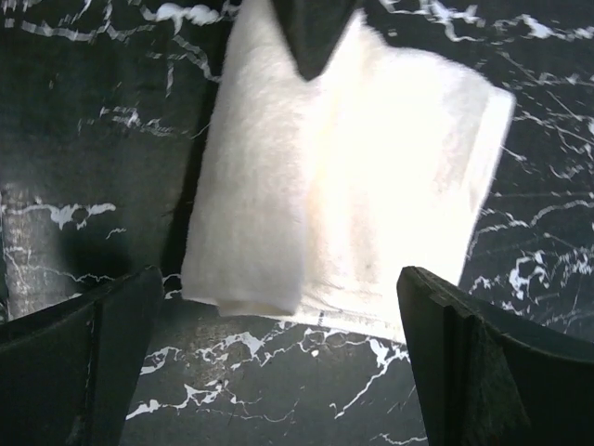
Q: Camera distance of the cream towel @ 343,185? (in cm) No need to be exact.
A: approximately 22 cm
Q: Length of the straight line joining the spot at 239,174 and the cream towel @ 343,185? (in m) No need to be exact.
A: approximately 0.07 m
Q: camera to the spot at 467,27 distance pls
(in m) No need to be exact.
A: approximately 0.27 m
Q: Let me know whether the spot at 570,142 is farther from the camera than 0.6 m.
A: no
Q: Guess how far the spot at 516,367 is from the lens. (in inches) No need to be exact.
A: approximately 3 in
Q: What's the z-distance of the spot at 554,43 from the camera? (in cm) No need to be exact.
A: approximately 31 cm
